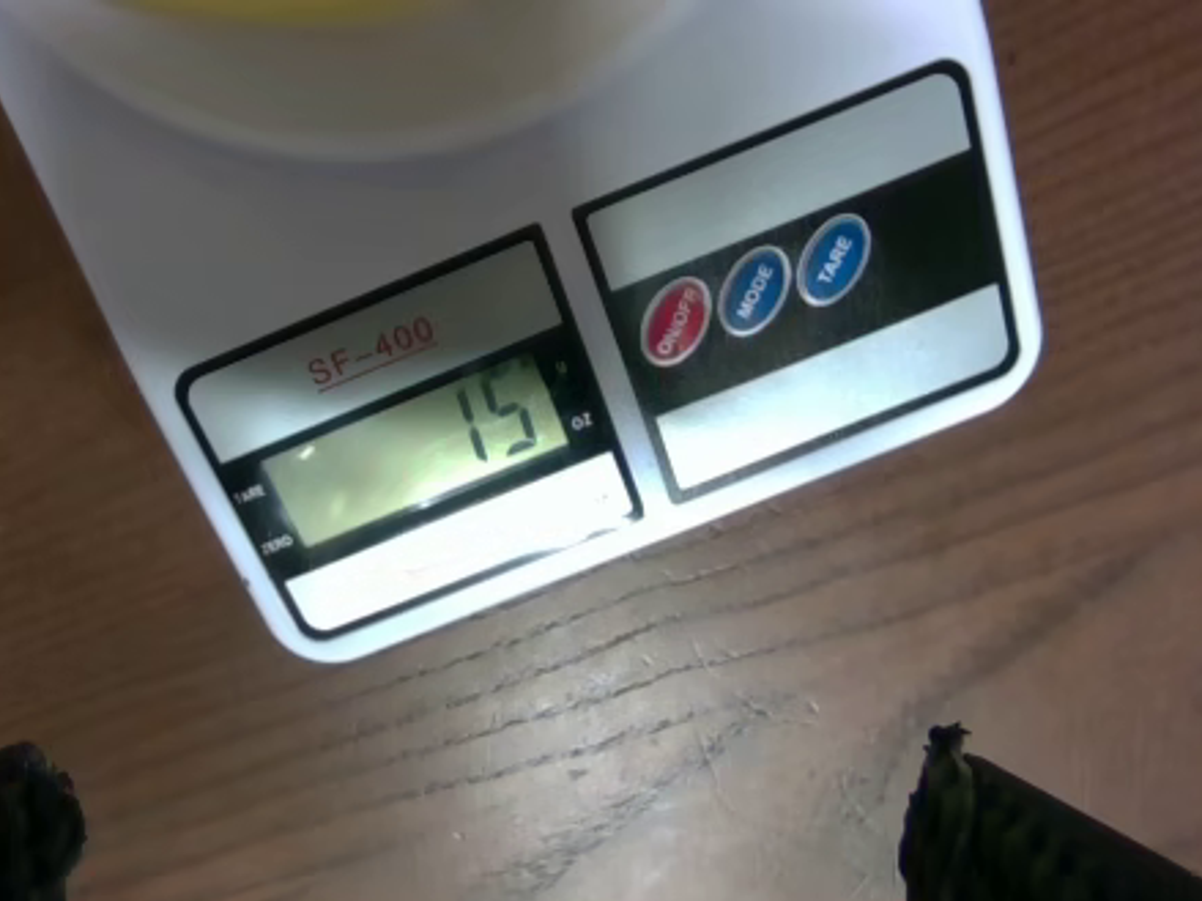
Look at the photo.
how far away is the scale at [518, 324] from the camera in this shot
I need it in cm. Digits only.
15.2

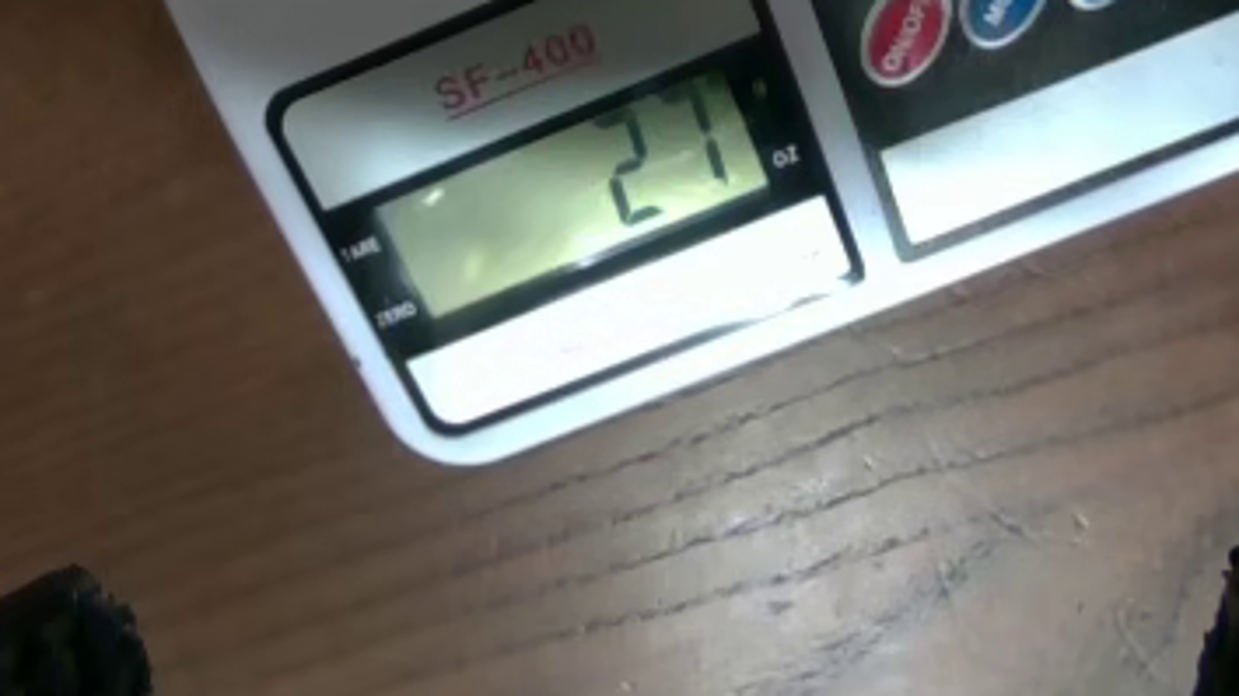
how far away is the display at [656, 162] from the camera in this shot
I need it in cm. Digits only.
15.7

